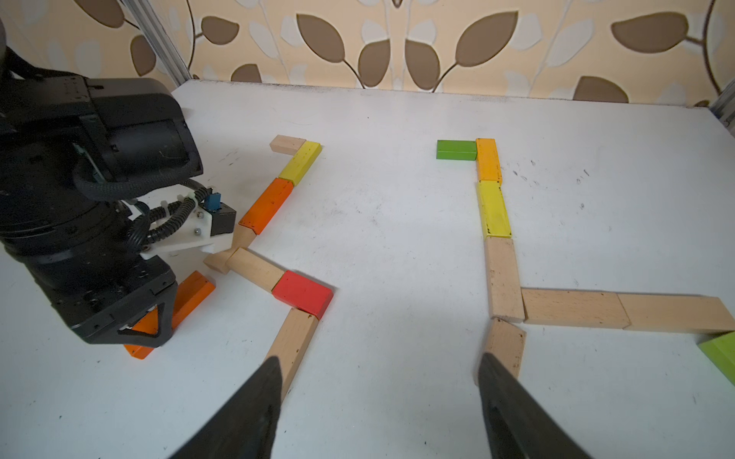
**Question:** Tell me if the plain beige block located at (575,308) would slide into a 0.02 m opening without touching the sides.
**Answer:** no

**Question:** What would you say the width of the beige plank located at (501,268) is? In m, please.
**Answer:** 0.034 m

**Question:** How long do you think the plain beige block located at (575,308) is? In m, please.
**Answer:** 0.096 m

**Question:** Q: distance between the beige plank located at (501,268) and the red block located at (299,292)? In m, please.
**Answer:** 0.227 m

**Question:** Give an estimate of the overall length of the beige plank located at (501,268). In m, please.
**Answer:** 0.093 m

